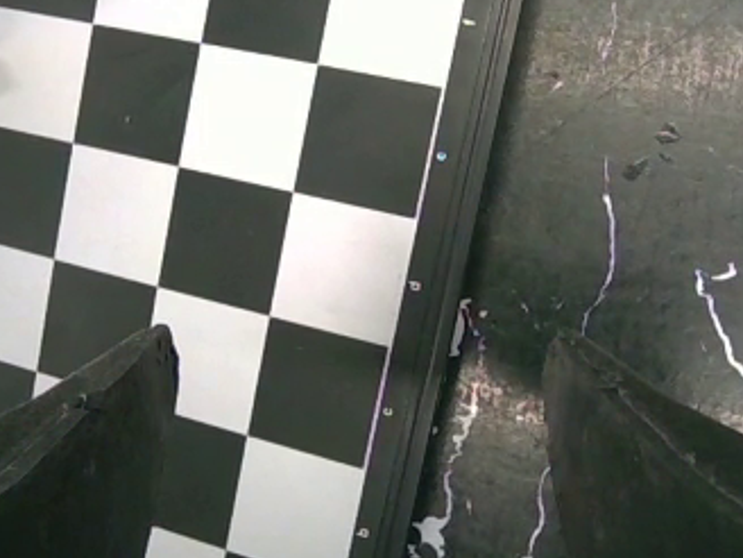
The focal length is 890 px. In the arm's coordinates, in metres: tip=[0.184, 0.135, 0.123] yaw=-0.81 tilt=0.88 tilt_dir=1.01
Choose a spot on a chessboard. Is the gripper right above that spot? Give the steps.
Chessboard: at (223, 153)
Spot straight below the gripper: (458, 303)
Gap right in the image ≈ -0.066 m
Gap up in the image ≈ 0.041 m
Image right, in the arm's axes = (cos(yaw), sin(yaw)) = (cos(-0.81), sin(-0.81)) = (0.689, -0.724)
Image up, in the arm's axes = (-sin(yaw), cos(yaw)) = (0.724, 0.689)
Move = gap right · image right + gap up · image up = -0.066 · (0.689, -0.724) + 0.041 · (0.724, 0.689) = (-0.016, 0.076) m
Target = tip + move = (0.184, 0.135) + (-0.016, 0.076) = (0.168, 0.211) m
Distance to move = √((-0.016)² + 0.076²) = 0.078 m
Lined up (within 0.02 m)? 0.078 ≥ 0.02, so no
